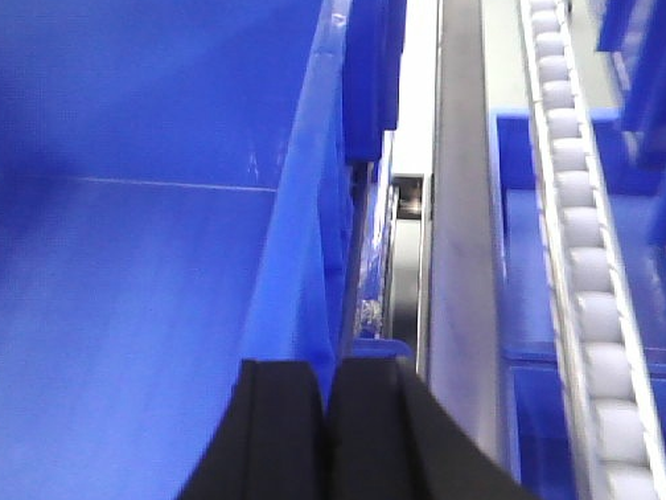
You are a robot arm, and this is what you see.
Q1. Is the spot at 609,435 nearer to the camera than the spot at 216,114, or the other way round?
A1. spot at 609,435

Q2. In terms of depth, which comes first from the camera: the spot at 319,244 or the spot at 78,0?
A2. spot at 319,244

Q3. Give the 3D distance separating the spot at 319,244 and the spot at 216,114. Use centimeters. Digits only.
A3. 18.2

Q4. Estimate the distance between the camera and the spot at 33,373. Use centimeters. Digits only.
A4. 37.5

Q5. In this picture, how far from the camera is the spot at 131,484 (centimeters)? Digits only.
A5. 32.6

Q6. What is the direct line distance between the spot at 609,435 and the spot at 78,0 (centimeters)? Digits only.
A6. 36.8

Q7. What is the depth value of the spot at 148,388 (centimeters)? Digits only.
A7. 36.2

